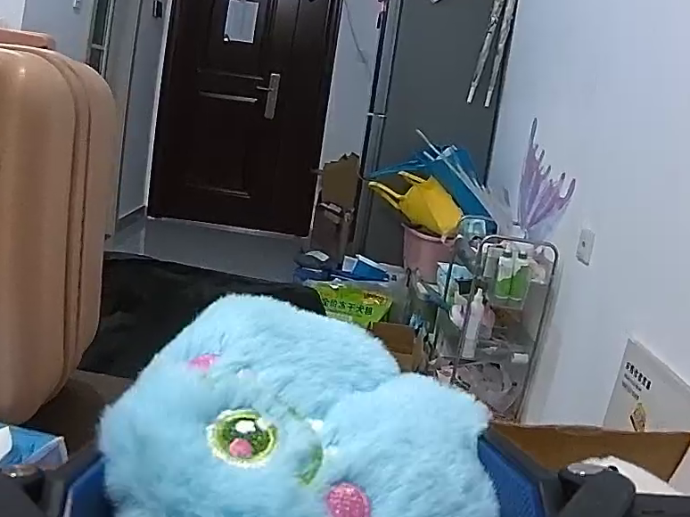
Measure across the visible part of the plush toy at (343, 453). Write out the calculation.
Actual size ≈ 7.1 cm
Edges: (106, 461), (476, 450)
Apparent size = √((476 − 106)² + (461 − 450)²) = 370 px
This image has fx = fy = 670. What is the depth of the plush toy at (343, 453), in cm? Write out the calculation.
Depth = focal length × actual size / apparent size = 670 × 7.1 / 370 = 12.9 cm
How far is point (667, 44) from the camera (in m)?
1.34
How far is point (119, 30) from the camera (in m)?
3.70
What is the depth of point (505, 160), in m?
2.66
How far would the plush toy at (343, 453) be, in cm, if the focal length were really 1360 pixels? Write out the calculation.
Depth = focal length × actual size / apparent size = 1360 × 7.1 / 370 = 26.1 cm
